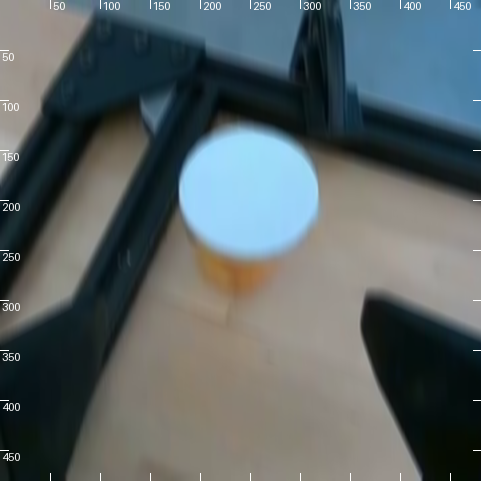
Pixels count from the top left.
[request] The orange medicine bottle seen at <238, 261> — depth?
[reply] around 0.140 m
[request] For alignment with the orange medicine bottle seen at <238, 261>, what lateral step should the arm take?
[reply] 0.004 m to the right
